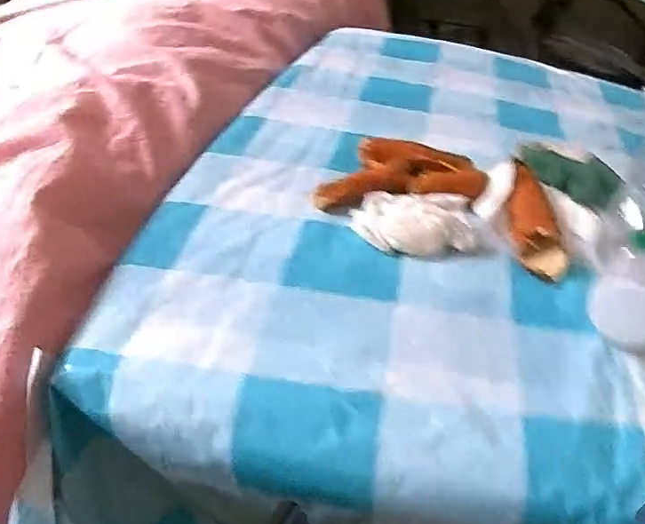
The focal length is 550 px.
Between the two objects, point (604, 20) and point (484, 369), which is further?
point (604, 20)

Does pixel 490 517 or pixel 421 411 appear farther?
pixel 421 411

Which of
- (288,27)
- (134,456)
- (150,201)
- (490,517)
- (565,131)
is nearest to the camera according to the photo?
(490,517)

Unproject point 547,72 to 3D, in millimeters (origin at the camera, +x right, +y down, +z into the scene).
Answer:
(219, -207, 515)

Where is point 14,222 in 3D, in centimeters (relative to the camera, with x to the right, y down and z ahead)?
(-15.8, -2.7, 24.7)

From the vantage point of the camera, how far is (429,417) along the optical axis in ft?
0.658

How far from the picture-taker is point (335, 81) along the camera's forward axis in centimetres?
44.6

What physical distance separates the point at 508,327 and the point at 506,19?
4.814 ft

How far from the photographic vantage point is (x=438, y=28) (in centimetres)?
135.0

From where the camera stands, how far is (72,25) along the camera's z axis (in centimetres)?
46.1

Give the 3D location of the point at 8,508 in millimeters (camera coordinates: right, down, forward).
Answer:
(-130, 84, 174)

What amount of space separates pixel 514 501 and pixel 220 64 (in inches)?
14.88

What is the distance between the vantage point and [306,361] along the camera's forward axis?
0.726 feet

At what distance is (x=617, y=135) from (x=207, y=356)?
385 millimetres

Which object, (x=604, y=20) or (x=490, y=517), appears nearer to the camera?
(x=490, y=517)

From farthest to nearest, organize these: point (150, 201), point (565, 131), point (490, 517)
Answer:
point (565, 131), point (150, 201), point (490, 517)

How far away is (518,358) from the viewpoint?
224 mm

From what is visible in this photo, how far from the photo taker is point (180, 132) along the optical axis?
13.72 inches

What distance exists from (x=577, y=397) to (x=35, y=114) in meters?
0.350

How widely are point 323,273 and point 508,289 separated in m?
0.091

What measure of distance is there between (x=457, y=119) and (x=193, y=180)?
0.206 metres

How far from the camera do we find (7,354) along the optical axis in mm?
207

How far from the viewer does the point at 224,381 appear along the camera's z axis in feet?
0.698
